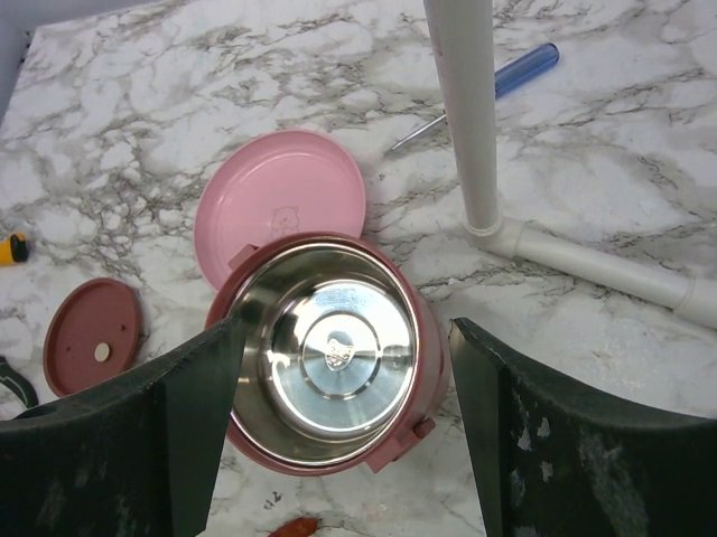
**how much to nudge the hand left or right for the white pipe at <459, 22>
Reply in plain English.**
That's 43 mm right.

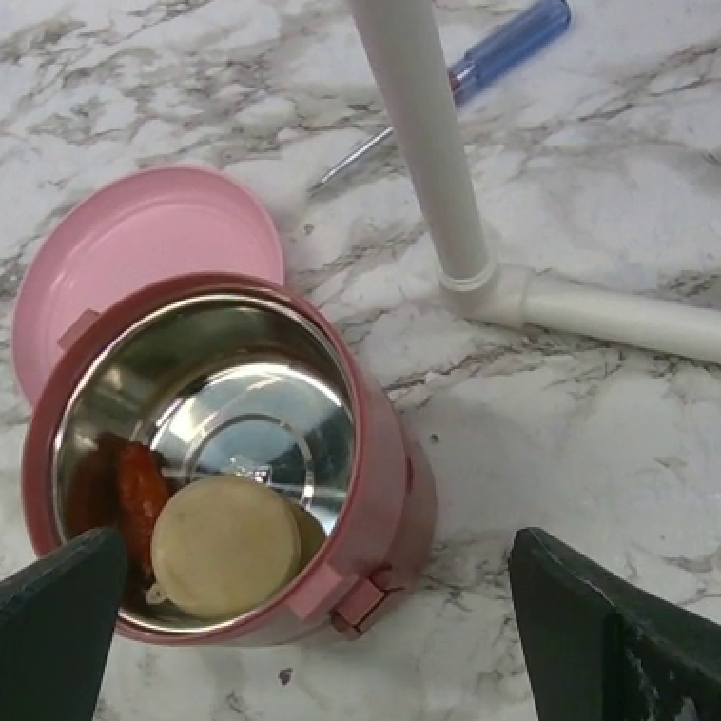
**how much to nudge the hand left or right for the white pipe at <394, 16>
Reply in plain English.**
That's 23 mm right.

